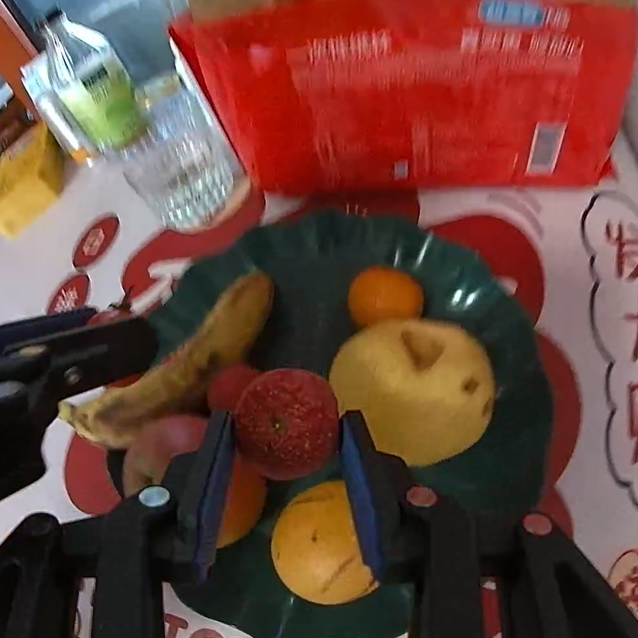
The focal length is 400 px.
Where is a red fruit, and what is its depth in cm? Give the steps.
Location: (285, 417)
Opposite edges: (283, 369), (289, 479)
Apparent size = sqrt((289 - 283)^2 + (479 - 369)^2) = 110 px
True size: about 3.2 cm
Distance = focal length * true size / apparent size = 400 * 3.2 / 110 = 11.6 cm
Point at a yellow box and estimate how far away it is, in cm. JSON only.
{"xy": [30, 169], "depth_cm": 38.2}
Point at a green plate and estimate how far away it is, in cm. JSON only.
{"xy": [311, 256], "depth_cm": 23.8}
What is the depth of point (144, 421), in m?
0.189
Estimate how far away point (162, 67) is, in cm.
34.4
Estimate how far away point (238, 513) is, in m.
0.158
